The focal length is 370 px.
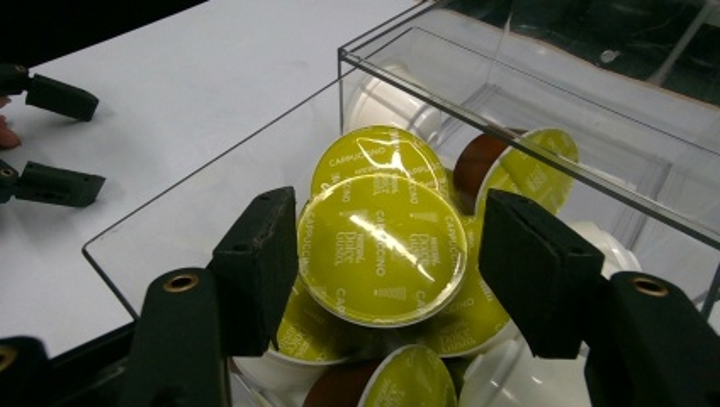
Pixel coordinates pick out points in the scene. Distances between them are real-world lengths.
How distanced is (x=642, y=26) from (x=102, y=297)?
358 mm

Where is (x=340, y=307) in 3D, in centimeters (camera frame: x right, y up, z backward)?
(-0.4, -2.5, -8.7)

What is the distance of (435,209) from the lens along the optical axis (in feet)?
0.342

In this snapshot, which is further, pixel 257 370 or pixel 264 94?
pixel 264 94

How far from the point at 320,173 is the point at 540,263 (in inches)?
3.51

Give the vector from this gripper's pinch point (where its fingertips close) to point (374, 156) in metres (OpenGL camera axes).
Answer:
(-0.003, 0.024, -0.029)

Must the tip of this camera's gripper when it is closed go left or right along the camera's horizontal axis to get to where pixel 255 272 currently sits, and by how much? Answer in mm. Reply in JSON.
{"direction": "left", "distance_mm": 28}

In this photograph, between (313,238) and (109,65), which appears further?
(109,65)

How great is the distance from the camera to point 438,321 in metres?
0.117

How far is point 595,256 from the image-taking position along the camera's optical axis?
0.065 meters

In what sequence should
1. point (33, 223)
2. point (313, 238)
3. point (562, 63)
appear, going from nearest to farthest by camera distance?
point (313, 238) → point (33, 223) → point (562, 63)

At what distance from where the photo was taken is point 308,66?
0.347 meters

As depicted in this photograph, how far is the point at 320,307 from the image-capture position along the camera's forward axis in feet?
0.362

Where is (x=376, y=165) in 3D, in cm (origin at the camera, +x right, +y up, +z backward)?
(0.6, 1.4, -14.0)

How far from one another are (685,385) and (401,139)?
0.362ft

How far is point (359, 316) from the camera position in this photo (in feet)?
0.281

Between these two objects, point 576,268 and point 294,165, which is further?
point 294,165

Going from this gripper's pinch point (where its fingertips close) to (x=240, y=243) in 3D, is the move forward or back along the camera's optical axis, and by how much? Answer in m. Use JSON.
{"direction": "back", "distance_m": 0.043}

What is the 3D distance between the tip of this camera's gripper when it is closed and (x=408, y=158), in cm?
3.7

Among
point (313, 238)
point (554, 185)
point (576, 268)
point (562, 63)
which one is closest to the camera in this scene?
point (576, 268)

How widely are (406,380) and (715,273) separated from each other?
3.50 inches

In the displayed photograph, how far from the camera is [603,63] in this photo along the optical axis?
255 millimetres

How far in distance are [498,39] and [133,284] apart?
11.44 inches

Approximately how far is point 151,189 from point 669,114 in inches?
14.03

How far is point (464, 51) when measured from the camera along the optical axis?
16.6cm

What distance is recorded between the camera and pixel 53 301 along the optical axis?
7.96 inches

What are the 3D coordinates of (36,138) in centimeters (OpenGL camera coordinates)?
(-24.9, 5.0, -28.2)
